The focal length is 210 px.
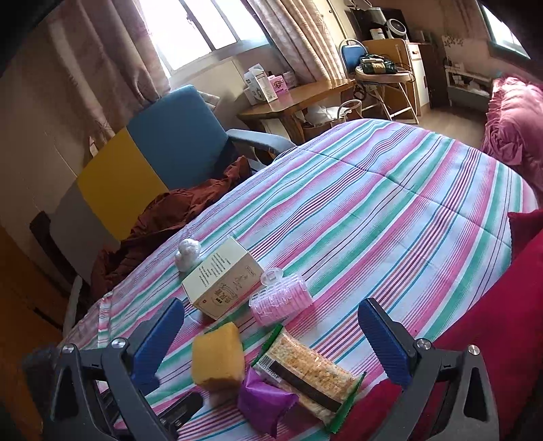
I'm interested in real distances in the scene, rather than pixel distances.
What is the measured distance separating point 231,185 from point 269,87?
77.4 centimetres

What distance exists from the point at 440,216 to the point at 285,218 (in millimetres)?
241

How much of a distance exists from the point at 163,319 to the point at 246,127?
52.59 inches

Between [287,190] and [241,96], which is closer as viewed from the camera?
[287,190]

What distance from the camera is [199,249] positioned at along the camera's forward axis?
1.137 ft

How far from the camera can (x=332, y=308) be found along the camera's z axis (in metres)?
0.213

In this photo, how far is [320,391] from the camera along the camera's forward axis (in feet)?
0.460

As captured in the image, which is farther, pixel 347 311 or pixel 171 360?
pixel 171 360

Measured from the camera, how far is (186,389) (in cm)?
20.2

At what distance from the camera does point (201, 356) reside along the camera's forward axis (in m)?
0.196

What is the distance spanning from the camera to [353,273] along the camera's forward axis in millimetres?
229

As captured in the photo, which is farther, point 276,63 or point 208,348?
point 276,63

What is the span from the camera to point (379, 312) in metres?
0.089

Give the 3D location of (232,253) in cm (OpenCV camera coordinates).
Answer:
(-4.7, 2.0, 26.2)

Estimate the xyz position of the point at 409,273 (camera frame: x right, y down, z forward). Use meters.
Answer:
(0.155, 0.040, 0.194)

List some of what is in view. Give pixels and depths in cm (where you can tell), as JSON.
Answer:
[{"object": "wooden desk", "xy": [295, 98], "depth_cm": 83.6}, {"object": "pink roller case", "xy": [282, 300], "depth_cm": 21.0}, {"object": "purple packet", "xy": [263, 404], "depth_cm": 14.1}, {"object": "cracker pack", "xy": [312, 377], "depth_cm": 15.3}, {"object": "red fabric", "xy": [475, 339]}, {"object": "yellow sponge", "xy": [217, 360], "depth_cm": 18.7}]

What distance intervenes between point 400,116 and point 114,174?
2.096 m

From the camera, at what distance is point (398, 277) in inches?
7.78
